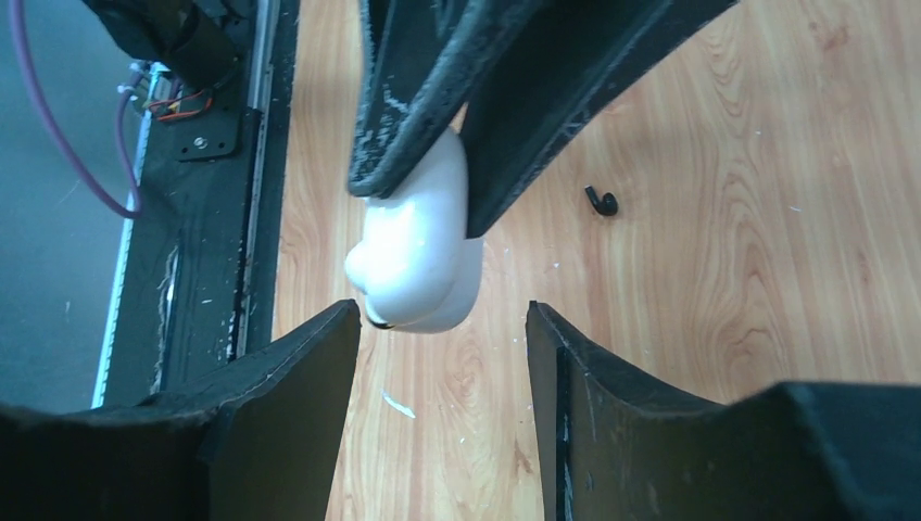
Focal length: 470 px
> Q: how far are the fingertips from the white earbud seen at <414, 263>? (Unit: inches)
2.2 in
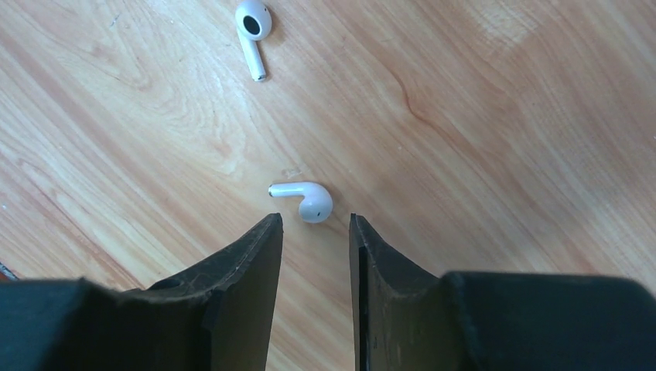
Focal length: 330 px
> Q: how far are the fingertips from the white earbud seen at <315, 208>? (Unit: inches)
0.3 in
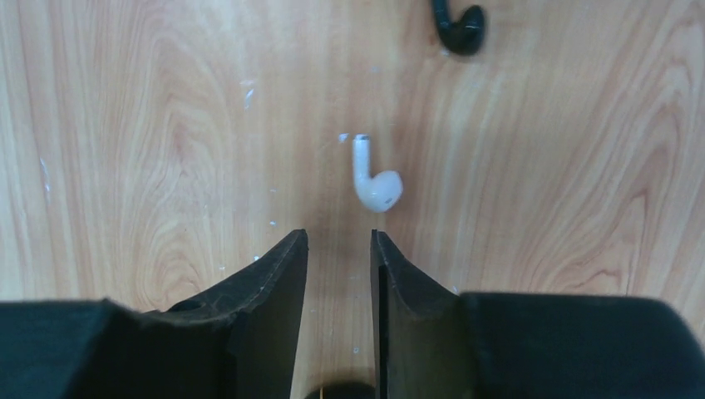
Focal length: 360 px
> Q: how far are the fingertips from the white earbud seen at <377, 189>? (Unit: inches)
1.1 in
